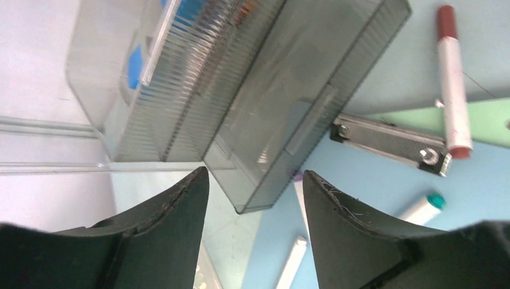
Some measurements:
Robot self-check: advance 69mm in gripper direction; still short of the smoky drawer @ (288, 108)? Return a boolean.
=> true
Robot self-check: advance 24mm in gripper direction; still short of the metal clip? Return a boolean.
=> true
Robot self-check: advance 200mm in gripper direction; still short of the red-capped marker @ (451, 78)? Return a boolean.
=> false
Robot self-check: advance 20mm in gripper direction; still short of the teal-capped marker @ (424, 208)? Return a boolean.
=> false
Which way must you shift to be aligned with the metal clip: left or right?
=> right
Sideways adjustment for the teal-capped marker @ (424, 208)?
=> right: 131mm
